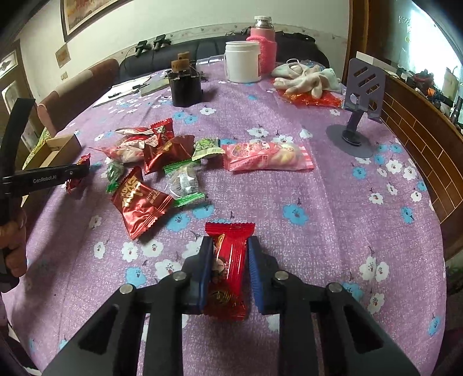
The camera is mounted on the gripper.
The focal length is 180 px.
The vector from the long pink biscuit packet @ (x=268, y=158) to the pink-sleeved flask @ (x=265, y=46) has a length of 39.3 cm.
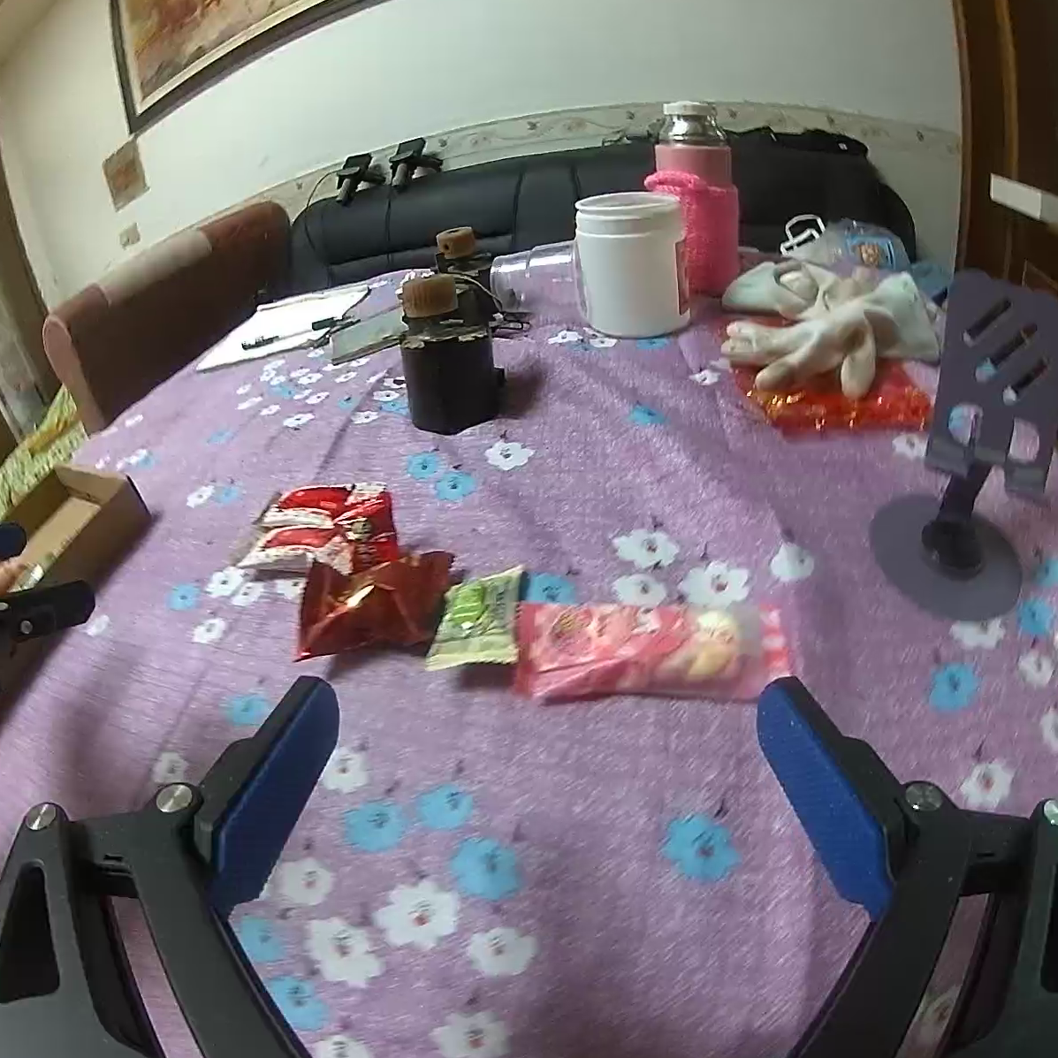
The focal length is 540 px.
The vector from the pink flask @ (x=695, y=198) to the pink pack @ (x=646, y=649) has a length of 39.4 cm.
